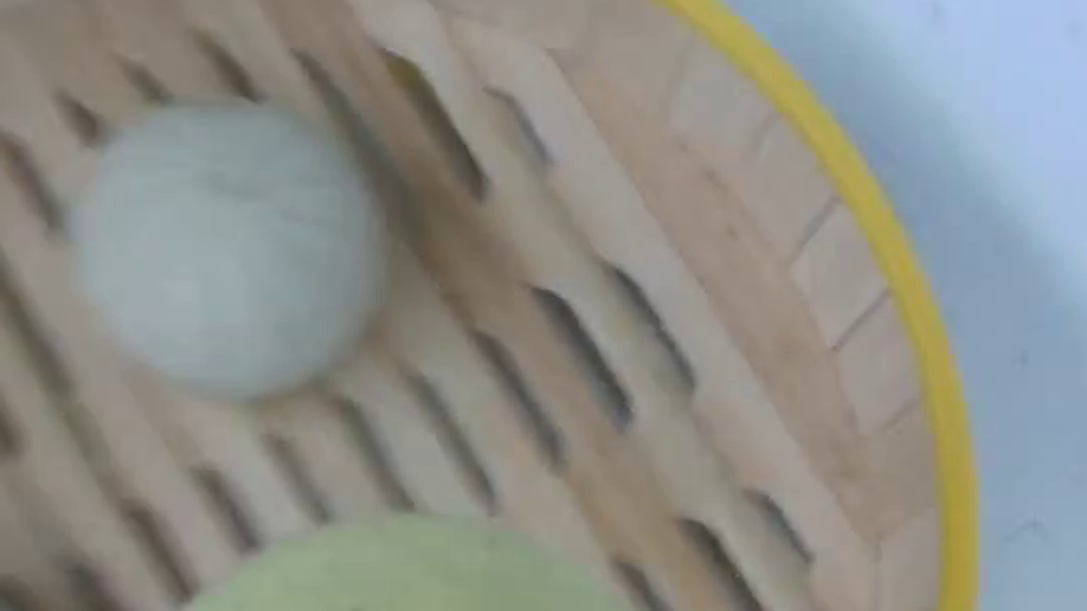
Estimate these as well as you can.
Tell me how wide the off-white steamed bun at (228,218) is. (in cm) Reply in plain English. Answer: Maybe 5.2cm.
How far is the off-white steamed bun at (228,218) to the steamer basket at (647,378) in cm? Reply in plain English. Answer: 8.6cm or so.
